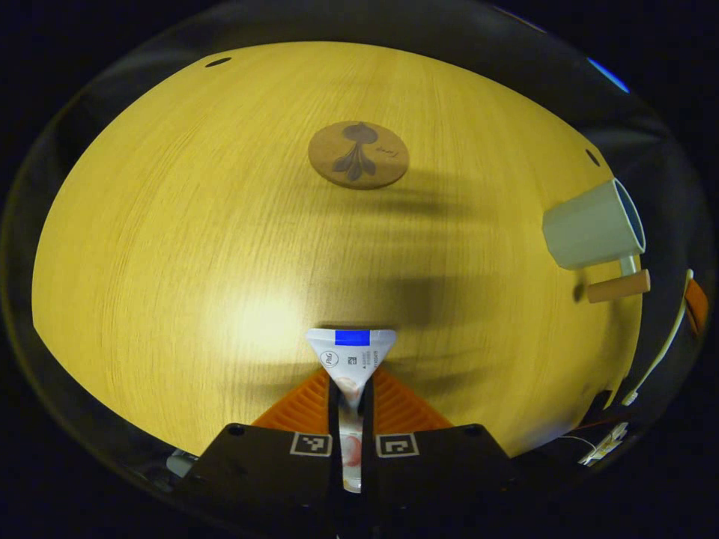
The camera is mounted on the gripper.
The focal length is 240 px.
In this image, which is closer: the spot at pixel <506, 373> or the toothpaste at <351, 346>? -> toothpaste at <351, 346>
The spot at pixel <207, 272> is how far from the camera? In metres, please. -> 0.13
At what distance from the camera does the table at <176, 262> appear? In metres, please. -> 0.12
Is the spot at pixel <394, 416> set back farther from the camera than the spot at pixel <215, 302>? (yes/no) -> No.
distance from camera to the spot at pixel <440, 266>? In metres, please. -> 0.15
